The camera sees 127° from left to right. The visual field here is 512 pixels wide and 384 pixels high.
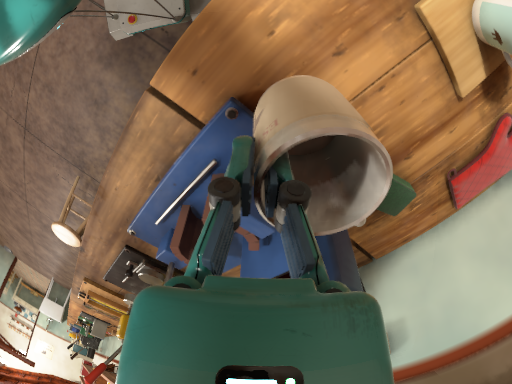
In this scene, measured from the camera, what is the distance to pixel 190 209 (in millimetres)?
383

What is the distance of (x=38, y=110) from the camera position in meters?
1.082

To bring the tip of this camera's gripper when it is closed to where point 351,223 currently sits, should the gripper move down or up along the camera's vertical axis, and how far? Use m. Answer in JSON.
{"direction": "down", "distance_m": 0.036}

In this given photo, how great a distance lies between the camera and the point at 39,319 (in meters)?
2.917

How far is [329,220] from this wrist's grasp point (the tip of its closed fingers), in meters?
0.062

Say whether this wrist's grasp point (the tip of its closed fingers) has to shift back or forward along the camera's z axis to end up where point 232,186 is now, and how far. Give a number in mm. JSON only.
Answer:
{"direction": "back", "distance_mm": 34}

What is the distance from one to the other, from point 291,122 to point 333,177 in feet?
0.275

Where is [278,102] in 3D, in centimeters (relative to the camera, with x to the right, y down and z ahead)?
(1.4, -5.5, 13.5)

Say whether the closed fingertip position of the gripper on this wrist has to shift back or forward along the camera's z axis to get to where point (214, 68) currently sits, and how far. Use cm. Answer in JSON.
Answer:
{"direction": "forward", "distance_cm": 11.8}

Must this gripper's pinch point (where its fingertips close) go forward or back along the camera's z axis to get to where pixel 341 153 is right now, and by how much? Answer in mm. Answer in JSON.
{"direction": "forward", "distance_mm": 45}

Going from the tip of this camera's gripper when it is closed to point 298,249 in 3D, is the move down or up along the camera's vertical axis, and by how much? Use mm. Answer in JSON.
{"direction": "down", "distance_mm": 36}

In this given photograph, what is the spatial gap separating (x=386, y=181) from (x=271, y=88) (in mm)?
105

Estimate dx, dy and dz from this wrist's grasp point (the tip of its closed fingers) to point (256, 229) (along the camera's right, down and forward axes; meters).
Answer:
(-0.001, 0.060, 0.142)

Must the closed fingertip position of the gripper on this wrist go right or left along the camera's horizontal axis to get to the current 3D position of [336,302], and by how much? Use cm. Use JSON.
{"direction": "right", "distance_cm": 1.9}

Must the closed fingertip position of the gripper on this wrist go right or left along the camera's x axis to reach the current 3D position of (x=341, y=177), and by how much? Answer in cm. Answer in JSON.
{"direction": "right", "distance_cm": 6.4}

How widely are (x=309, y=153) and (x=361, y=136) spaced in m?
0.114

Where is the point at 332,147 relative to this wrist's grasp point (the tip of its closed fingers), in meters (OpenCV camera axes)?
(0.066, -0.025, 0.060)

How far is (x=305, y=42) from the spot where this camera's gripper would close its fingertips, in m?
0.193

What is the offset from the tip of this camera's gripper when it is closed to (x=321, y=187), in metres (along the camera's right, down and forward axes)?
(0.049, 0.012, 0.041)

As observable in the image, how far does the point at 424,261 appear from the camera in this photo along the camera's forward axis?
0.445 m
